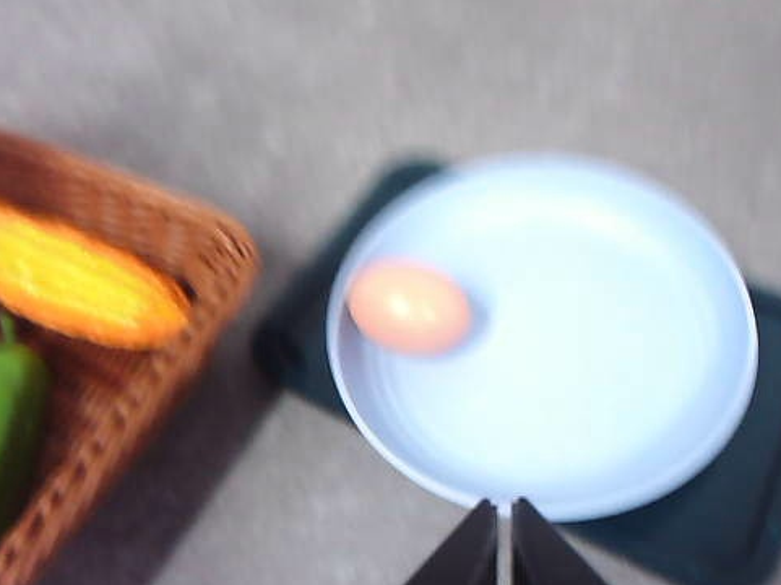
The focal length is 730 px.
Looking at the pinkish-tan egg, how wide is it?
4.3cm

